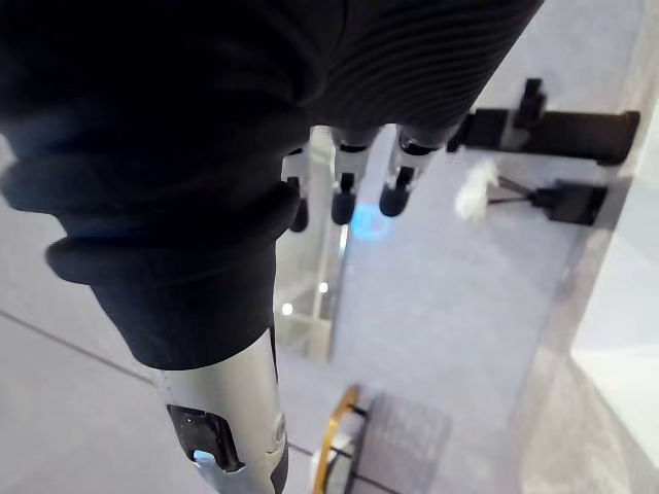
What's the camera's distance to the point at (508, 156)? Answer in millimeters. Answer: 420
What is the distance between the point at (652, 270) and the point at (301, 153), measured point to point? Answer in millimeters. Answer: 345
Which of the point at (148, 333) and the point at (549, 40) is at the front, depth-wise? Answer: point at (148, 333)
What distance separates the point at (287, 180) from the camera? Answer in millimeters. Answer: 159
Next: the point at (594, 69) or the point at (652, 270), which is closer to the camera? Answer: point at (652, 270)
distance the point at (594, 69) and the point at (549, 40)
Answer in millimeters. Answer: 66
